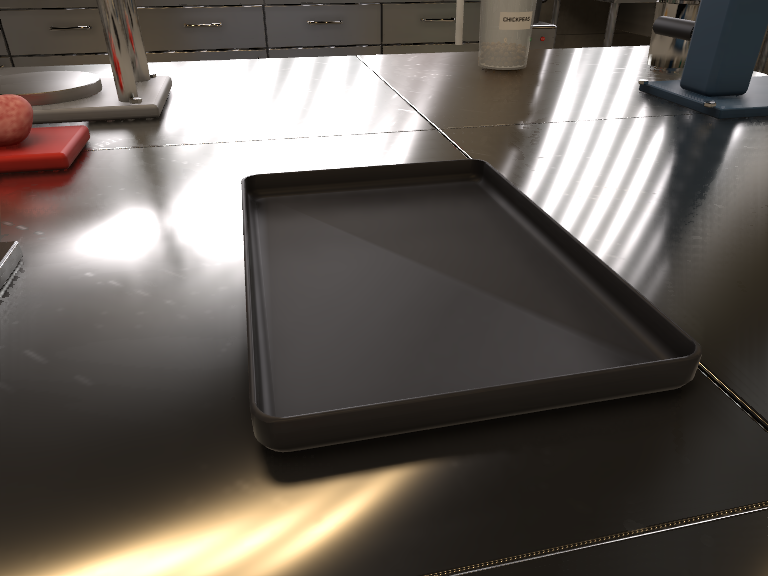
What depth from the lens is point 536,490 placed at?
8.50 inches

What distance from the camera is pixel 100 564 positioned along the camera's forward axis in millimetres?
190

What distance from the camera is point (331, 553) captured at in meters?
0.193

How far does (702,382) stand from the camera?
0.269 meters

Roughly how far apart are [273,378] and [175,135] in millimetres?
436

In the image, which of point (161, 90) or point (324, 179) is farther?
point (161, 90)

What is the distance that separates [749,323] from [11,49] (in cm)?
274.2

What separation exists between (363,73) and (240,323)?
697mm

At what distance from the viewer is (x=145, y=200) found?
45.8 centimetres

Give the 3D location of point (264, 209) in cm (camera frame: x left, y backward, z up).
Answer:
(9.0, -43.6, 5.9)

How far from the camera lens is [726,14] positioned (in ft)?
2.202

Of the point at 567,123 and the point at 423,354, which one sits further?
the point at 567,123

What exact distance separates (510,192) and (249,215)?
0.636 ft

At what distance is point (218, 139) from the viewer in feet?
1.971

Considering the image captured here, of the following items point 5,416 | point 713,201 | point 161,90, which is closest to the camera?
point 5,416

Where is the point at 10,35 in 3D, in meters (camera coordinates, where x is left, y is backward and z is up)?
(1.450, -2.253, 0.980)

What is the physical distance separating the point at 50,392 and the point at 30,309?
0.082m

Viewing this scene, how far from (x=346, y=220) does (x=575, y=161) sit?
251 millimetres

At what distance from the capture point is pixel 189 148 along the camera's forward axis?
1.884 ft

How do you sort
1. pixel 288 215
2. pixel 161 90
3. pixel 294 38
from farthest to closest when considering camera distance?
pixel 294 38 → pixel 161 90 → pixel 288 215

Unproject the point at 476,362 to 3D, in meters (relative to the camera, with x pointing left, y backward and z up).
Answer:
(-0.044, -0.277, -0.036)

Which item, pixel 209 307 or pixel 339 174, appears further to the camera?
pixel 339 174

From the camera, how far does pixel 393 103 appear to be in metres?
0.738
